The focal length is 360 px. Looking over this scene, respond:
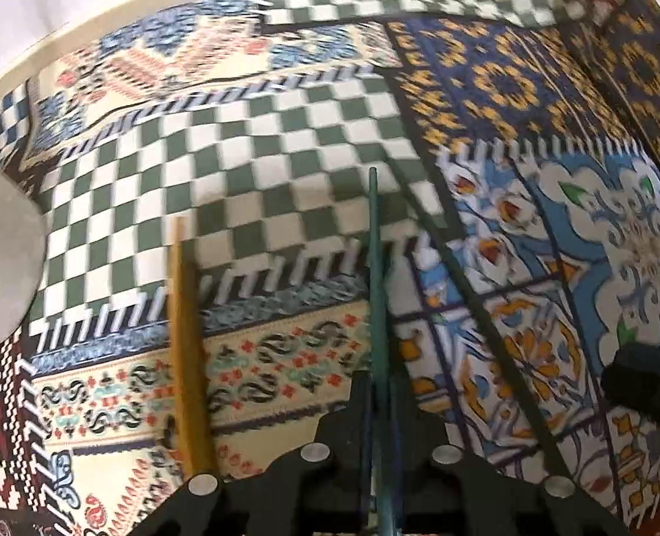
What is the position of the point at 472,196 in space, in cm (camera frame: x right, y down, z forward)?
(6.2, -3.2, 14.9)

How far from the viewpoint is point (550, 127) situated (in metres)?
0.17

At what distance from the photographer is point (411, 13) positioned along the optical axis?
0.654 feet

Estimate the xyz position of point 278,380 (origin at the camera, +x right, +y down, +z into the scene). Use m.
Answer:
(-0.019, 0.040, 0.126)

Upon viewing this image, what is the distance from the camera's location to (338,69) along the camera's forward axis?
178 mm

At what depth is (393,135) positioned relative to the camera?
16.2 centimetres

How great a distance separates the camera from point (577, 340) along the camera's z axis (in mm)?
128

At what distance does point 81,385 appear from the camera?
124 mm

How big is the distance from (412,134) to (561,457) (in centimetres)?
16.1

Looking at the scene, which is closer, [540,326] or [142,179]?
[540,326]

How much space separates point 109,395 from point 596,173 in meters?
0.26

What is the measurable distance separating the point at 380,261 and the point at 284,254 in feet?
0.12

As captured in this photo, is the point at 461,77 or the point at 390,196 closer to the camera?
the point at 390,196

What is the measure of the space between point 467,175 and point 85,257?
0.18m

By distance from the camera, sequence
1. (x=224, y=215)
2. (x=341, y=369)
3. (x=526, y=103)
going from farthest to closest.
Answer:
1. (x=526, y=103)
2. (x=224, y=215)
3. (x=341, y=369)

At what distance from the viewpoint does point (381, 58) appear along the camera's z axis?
0.600ft

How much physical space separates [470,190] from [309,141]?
0.248 feet

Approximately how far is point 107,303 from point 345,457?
12.1 centimetres

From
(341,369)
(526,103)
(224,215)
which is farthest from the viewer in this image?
(526,103)

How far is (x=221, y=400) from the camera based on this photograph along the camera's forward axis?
12.4 cm

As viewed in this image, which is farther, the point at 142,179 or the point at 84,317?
the point at 142,179

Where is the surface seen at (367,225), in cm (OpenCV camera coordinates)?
(1.5, -1.7, 14.6)

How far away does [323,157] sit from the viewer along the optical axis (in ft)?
0.51
